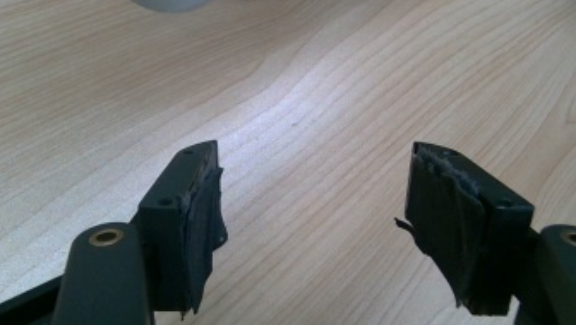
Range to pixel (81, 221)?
roughly 13.2 centimetres
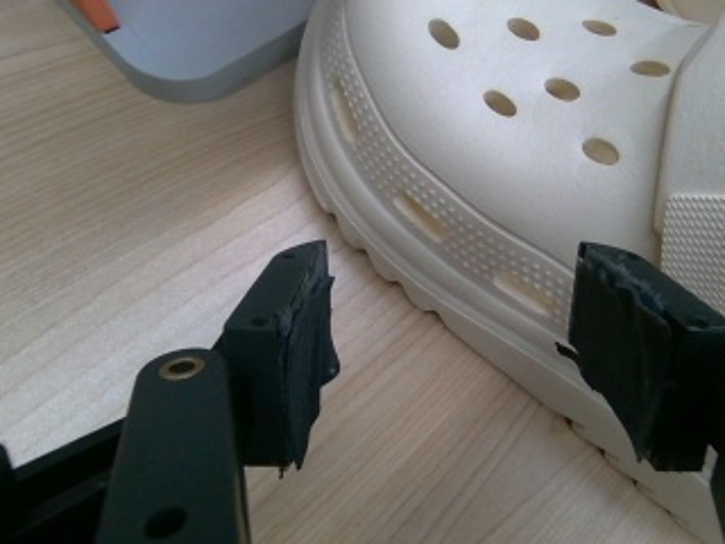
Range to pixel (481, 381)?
roughly 16.4 centimetres
